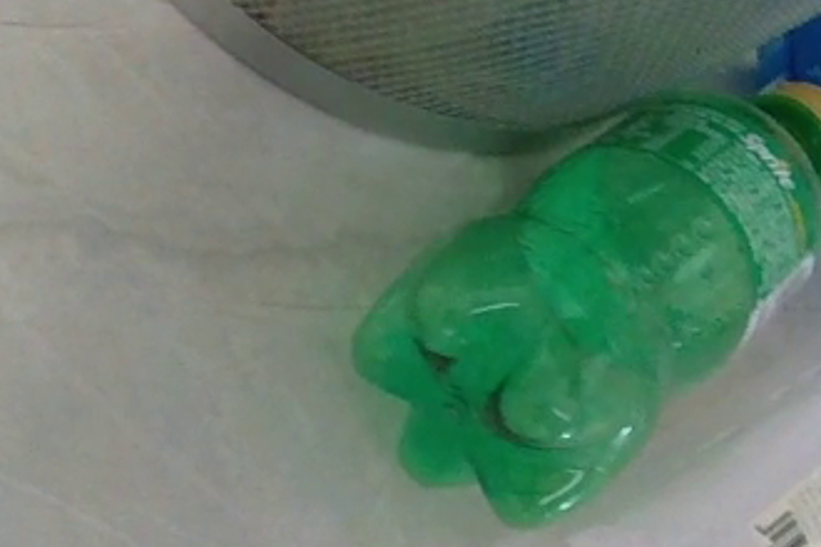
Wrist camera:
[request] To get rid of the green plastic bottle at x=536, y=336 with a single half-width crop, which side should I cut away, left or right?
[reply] Right
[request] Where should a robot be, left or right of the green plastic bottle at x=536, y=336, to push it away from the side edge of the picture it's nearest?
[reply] Right
